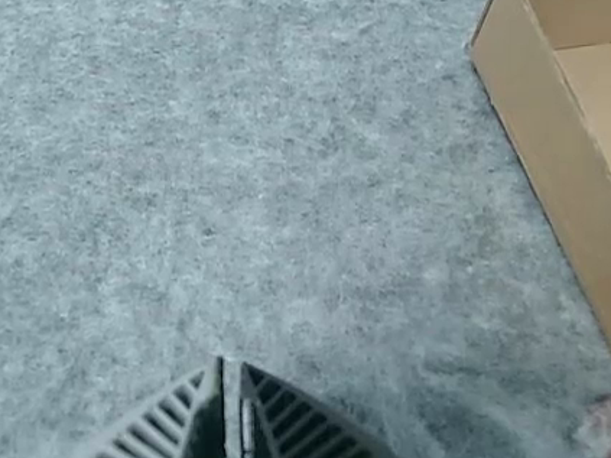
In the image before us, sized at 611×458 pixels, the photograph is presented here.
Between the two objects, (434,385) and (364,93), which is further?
(364,93)

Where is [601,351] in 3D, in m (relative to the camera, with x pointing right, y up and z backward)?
(0.083, -0.035, -0.183)

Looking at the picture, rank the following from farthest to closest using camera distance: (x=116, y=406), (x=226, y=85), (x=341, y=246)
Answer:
1. (x=226, y=85)
2. (x=341, y=246)
3. (x=116, y=406)

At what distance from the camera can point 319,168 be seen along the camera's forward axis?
212mm

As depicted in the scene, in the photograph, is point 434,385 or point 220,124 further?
point 220,124

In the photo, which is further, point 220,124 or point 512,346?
point 220,124

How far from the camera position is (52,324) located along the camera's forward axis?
0.593 ft

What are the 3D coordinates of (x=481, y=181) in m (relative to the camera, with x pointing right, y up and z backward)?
(0.057, 0.015, -0.212)

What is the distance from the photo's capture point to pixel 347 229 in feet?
0.659

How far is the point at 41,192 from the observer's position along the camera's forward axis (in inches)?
8.02

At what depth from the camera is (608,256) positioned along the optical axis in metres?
0.181

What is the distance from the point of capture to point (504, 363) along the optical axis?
0.589ft

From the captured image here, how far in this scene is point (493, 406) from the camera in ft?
0.568

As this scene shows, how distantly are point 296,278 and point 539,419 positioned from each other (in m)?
0.077

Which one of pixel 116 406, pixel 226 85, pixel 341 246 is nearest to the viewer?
pixel 116 406

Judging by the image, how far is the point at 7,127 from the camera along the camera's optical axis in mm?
217

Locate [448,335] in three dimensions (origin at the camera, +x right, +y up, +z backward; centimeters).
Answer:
(4.1, -3.0, -18.3)

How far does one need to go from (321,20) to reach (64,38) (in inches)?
3.67

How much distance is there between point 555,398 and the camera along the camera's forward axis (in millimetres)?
175

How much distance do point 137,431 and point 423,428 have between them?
0.091 m

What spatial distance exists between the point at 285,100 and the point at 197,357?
9.7 cm

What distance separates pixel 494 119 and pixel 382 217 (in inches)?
2.24

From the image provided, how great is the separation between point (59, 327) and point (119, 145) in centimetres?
6.5
